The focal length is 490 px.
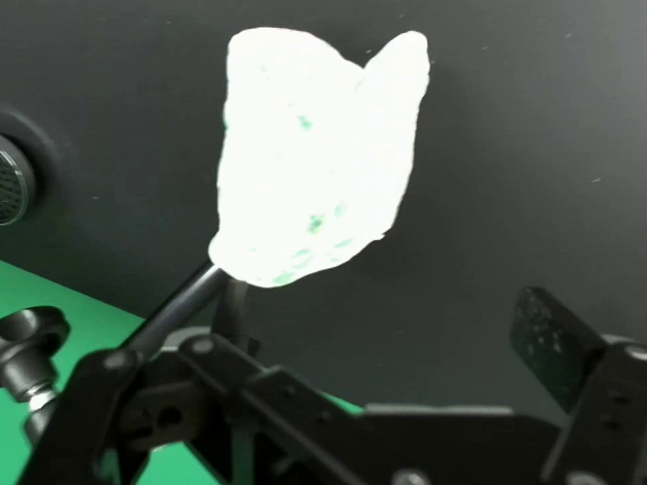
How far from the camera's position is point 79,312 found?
2.109ft

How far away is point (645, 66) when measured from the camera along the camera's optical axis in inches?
13.31

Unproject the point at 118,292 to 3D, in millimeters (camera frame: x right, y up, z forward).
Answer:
(-217, -53, 511)

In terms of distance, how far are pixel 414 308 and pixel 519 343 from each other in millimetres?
307

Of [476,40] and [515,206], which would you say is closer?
[476,40]

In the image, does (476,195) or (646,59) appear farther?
(476,195)

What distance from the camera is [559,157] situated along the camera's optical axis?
14.83 inches

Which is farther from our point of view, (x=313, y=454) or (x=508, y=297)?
(x=508, y=297)

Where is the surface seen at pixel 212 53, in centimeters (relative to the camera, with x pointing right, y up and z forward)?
(-8.5, 14.5, 37.5)

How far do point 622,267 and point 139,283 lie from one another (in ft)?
1.441

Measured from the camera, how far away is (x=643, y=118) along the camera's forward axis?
0.355m

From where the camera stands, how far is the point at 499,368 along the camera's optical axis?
48.8 centimetres

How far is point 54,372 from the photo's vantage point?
30.0 cm

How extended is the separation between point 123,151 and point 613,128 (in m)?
0.385

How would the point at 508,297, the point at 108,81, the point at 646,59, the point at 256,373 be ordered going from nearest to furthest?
the point at 256,373 → the point at 646,59 → the point at 108,81 → the point at 508,297

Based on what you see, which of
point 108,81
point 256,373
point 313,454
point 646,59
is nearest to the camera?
point 313,454

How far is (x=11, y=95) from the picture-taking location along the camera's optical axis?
41.9 cm

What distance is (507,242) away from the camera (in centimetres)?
41.9

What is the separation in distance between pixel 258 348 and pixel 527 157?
313 mm

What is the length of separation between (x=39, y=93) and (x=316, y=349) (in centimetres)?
35.1

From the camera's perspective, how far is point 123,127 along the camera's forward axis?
0.417m

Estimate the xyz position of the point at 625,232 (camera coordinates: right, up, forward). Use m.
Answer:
(0.232, 0.008, 0.399)

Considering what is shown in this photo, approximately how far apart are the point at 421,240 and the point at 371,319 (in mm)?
100
